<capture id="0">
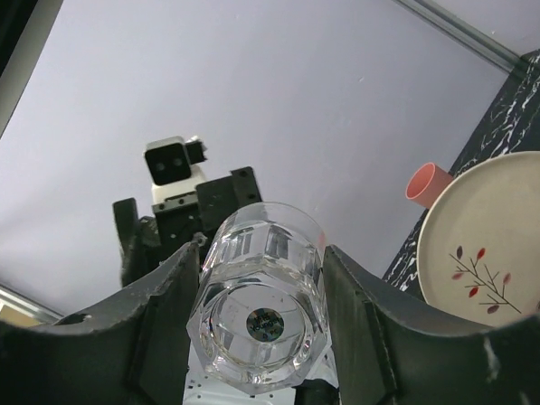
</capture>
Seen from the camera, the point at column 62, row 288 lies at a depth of 0.842 metres.
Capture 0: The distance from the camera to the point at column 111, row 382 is 0.059 metres.
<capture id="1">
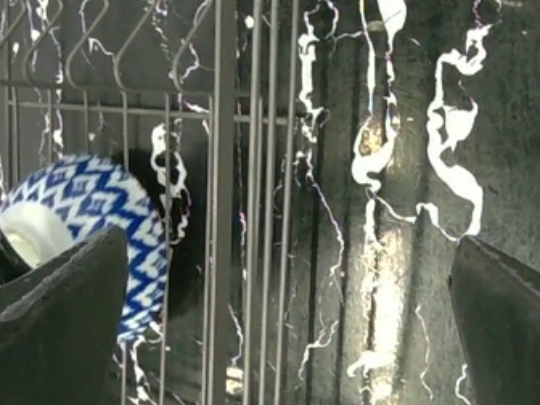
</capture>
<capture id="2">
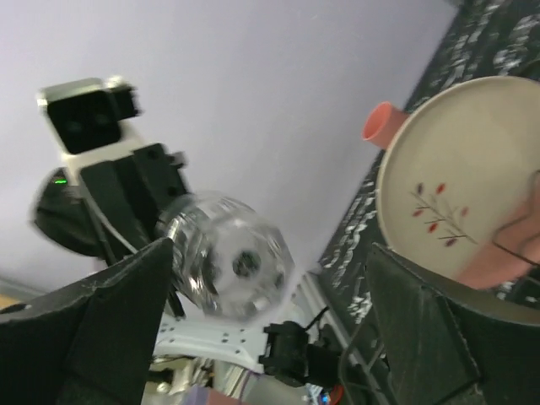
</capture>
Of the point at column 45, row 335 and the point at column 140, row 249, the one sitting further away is the point at column 140, row 249.
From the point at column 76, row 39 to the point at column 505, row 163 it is 0.757 metres.
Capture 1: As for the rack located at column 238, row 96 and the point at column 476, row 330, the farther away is the rack located at column 238, row 96.
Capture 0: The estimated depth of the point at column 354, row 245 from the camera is 0.836 metres.
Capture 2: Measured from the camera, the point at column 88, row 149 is 0.227 metres away.
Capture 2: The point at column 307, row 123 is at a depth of 0.755 metres.
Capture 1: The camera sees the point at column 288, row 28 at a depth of 0.324 metres.
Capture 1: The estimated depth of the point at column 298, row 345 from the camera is 0.349 metres.
